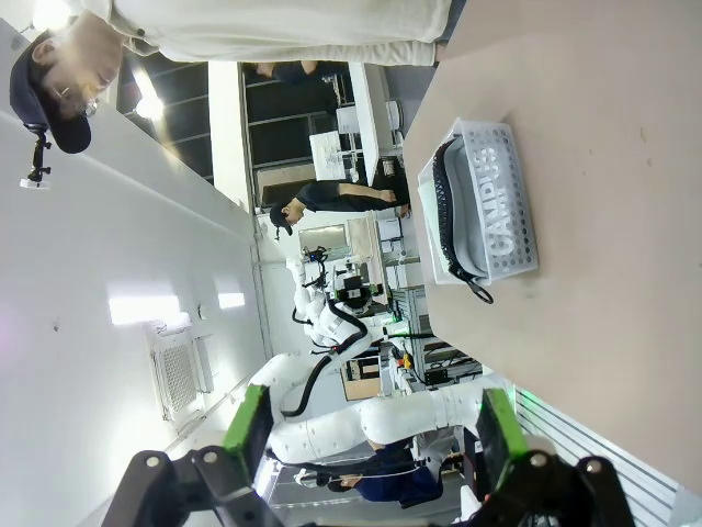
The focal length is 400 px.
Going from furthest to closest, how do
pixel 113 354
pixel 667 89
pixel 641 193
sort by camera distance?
pixel 113 354 → pixel 641 193 → pixel 667 89

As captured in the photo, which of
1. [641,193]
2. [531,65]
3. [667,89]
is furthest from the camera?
[531,65]

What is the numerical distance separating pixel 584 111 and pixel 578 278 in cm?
21.2

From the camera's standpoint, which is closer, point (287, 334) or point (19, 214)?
point (19, 214)

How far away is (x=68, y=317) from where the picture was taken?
7.633 feet

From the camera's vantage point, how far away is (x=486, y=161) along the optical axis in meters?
0.48

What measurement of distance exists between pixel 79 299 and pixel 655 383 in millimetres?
3133

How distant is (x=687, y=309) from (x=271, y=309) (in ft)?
19.89

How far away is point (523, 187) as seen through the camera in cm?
50.5

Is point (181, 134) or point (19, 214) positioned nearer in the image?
point (19, 214)

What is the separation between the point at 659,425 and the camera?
29.1cm

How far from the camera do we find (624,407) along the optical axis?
0.36 metres

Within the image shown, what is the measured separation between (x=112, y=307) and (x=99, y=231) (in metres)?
0.63

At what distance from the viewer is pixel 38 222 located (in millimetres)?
2134

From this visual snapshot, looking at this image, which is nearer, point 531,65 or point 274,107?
point 531,65

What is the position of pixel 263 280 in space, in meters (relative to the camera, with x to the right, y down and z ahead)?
(-1.252, 0.069, 6.076)

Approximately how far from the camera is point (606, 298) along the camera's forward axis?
1.273ft

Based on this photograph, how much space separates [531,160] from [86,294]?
3.03m

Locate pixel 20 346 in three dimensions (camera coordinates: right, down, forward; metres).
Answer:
(-1.958, 0.424, 1.817)

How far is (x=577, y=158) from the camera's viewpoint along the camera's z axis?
36.7 centimetres

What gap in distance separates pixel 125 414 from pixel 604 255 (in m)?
3.31

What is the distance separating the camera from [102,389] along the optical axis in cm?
253.3

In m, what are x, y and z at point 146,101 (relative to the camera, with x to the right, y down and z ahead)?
(-2.426, -2.129, 4.158)
